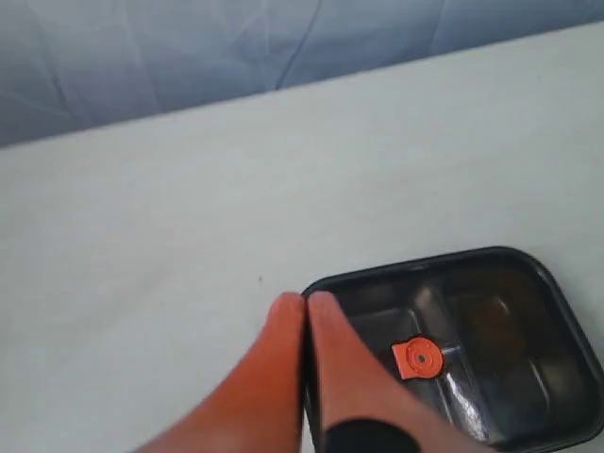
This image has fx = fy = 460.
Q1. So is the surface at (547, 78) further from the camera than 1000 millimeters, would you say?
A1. No.

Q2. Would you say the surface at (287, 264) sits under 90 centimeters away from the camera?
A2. Yes.

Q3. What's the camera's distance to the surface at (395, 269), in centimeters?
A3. 39.1 centimeters.

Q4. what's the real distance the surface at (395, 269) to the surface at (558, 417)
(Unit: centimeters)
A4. 17.3 centimeters.

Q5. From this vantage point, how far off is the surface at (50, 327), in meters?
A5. 0.431 meters.

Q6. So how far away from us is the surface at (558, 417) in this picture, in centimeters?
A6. 37.7 centimeters.

